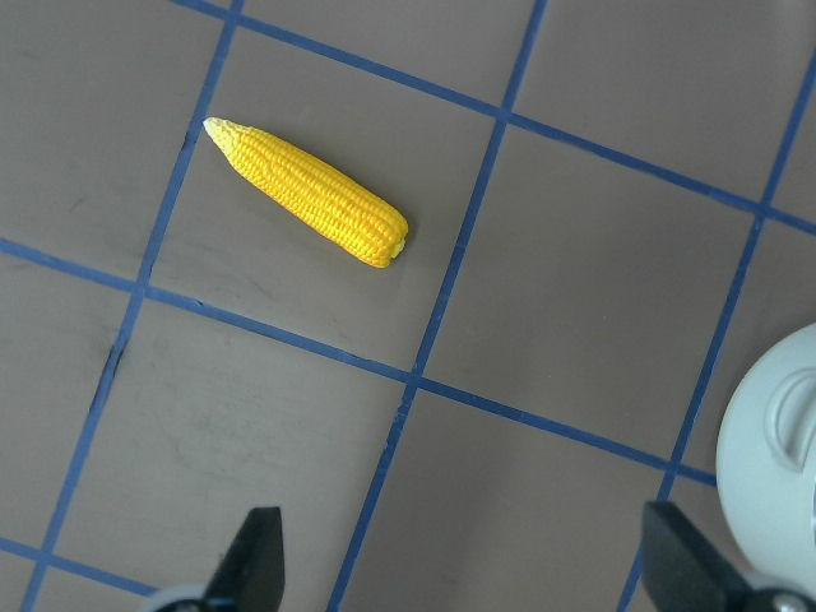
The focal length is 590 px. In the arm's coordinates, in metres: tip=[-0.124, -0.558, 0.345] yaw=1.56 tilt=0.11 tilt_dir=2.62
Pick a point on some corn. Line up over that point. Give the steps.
Corn: at (315, 191)
Spot straight below the gripper: (404, 373)
Error right in the picture ≈ -0.069 m
Error up in the picture ≈ 0.145 m
Picture right, in the arm's axes = (cos(yaw), sin(yaw)) = (cos(1.56), sin(1.56)) = (0.011, 1.000)
Picture up, in the arm's axes = (-sin(yaw), cos(yaw)) = (-1.000, 0.011)
Move = error right × picture right + error up × picture up = -0.069 × (0.011, 1.000) + 0.145 × (-1.000, 0.011) = (-0.146, -0.067) m
Goal = tip + move = (-0.124, -0.558) + (-0.146, -0.067) = (-0.270, -0.625) m
Distance to move = √((-0.146)² + (-0.067)²) = 0.161 m
Lined up to begin with (within 0.02 m)? 0.161 ≥ 0.02, so no
